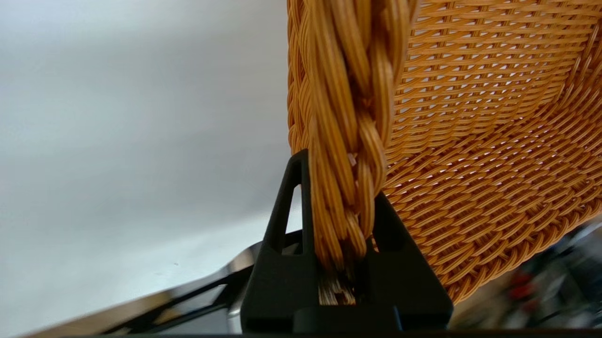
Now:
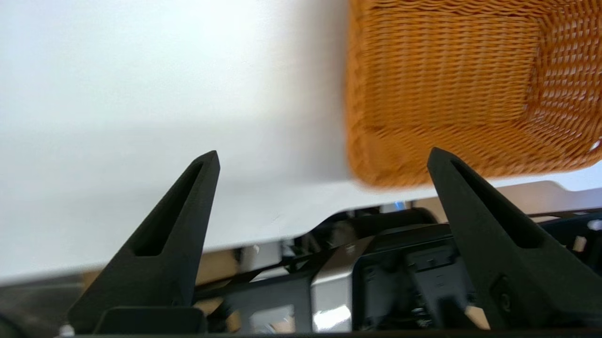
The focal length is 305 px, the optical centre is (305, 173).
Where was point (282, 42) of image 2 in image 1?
[146, 48]
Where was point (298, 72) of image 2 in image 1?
[177, 89]
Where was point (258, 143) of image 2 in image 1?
[131, 188]
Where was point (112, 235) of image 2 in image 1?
out of view
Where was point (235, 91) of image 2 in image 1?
[78, 125]
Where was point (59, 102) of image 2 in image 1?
out of view
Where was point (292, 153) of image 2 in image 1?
[184, 193]
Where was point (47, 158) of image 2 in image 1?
out of view
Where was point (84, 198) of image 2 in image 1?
out of view
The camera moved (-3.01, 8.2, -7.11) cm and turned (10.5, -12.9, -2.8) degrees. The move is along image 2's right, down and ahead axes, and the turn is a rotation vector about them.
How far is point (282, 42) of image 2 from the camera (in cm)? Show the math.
Same point in image 1: (146, 48)
Lens distortion: small
Corrected for the turn = (146, 48) rotated by (-10.5, 12.9, 2.8) degrees = (235, 112)
Shift in y = 112 − 42 = 70 px
Pixels from centre = 112 − 173 = -61 px
Depth = (focal length × move down − pixels from centre × move ahead) / shift = (305 × 8.2 − (-61) × (-7.11)) / 70 = (2501 − 433.71) / 70 = 2067.29 / 70 = 29.5 cm
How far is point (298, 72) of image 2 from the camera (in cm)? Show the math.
Same point in image 1: (177, 89)
Lens distortion: small
Corrected for the turn = (177, 89) rotated by (-10.5, 12.9, 2.8) degrees = (257, 146)
Shift in y = 146 − 72 = 74 px
Pixels from centre = 146 − 173 = -27 px
Depth = (focal length × move down − pixels from centre × move ahead) / shift = (305 × 8.2 − (-27) × (-7.11)) / 74 = (2501 − 191.97) / 74 = 2309.03 / 74 = 31.2 cm
